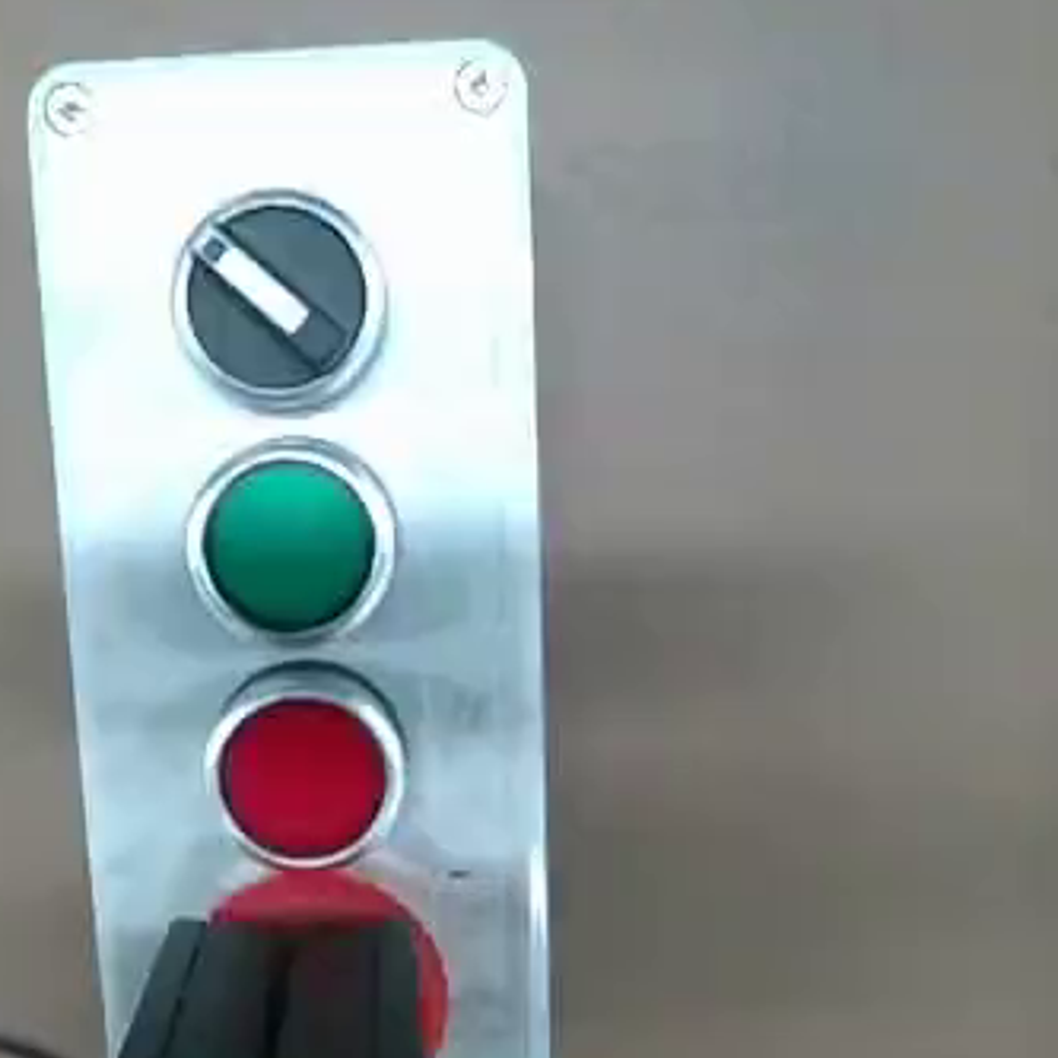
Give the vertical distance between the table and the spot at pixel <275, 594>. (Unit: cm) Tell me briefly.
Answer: Relative to the table, the height of the spot at pixel <275, 594> is 7.8 cm.
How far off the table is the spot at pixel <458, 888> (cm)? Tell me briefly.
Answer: Relative to the table, the height of the spot at pixel <458, 888> is 7.0 cm.
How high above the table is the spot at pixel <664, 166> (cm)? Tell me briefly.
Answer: The spot at pixel <664, 166> is 0.0 cm above the table.
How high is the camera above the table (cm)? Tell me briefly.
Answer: The camera is 24.6 cm above the table.
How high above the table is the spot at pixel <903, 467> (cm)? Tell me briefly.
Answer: Measured up from the table, the spot at pixel <903, 467> is at 0.0 cm.
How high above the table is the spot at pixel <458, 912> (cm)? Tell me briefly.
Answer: Relative to the table, the height of the spot at pixel <458, 912> is 7.0 cm.
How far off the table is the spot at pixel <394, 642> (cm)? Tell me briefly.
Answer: The spot at pixel <394, 642> is 7.0 cm above the table.
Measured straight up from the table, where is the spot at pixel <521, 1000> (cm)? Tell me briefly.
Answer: Measured up from the table, the spot at pixel <521, 1000> is at 6.9 cm.
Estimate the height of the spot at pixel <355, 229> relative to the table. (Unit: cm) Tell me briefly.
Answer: The spot at pixel <355, 229> is 7.6 cm above the table.
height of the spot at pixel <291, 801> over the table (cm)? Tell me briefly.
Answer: Relative to the table, the height of the spot at pixel <291, 801> is 7.9 cm.
